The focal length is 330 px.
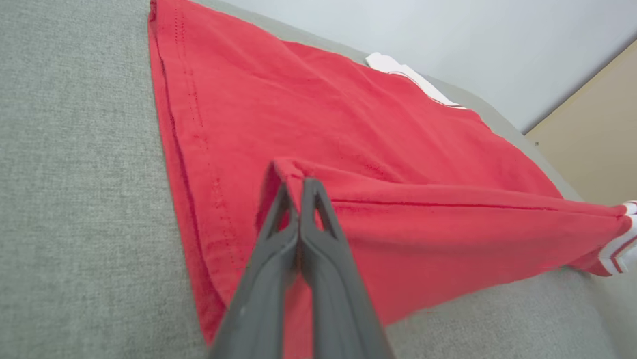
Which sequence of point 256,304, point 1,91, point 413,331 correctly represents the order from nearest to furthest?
point 256,304 → point 1,91 → point 413,331

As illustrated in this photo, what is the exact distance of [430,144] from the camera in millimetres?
333

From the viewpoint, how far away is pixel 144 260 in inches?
5.07

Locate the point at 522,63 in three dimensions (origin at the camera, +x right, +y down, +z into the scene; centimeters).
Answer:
(51.9, -29.4, 86.3)

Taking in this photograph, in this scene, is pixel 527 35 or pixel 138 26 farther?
pixel 527 35

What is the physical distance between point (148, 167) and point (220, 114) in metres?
0.058

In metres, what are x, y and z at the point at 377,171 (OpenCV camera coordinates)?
(0.043, -0.006, 0.245)

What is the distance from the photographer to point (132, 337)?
11.2 centimetres

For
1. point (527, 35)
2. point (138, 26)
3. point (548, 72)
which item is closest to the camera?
point (138, 26)

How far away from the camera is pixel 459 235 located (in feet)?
0.530

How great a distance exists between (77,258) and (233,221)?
2.48 inches

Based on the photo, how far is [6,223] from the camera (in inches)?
4.28

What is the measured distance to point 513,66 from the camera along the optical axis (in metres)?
0.857

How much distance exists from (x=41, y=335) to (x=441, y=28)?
749mm

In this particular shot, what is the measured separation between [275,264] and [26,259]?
99mm

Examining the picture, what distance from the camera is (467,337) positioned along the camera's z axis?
0.209 metres

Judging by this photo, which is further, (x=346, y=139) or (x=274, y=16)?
(x=274, y=16)

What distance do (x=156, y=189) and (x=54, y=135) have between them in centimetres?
5.0

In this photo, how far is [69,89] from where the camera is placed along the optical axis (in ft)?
0.510

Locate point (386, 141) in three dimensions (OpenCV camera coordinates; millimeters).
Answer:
(56, -32, 278)

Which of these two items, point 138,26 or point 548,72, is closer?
point 138,26

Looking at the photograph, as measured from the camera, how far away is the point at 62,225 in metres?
0.119

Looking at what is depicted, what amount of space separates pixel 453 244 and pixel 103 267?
0.150 meters
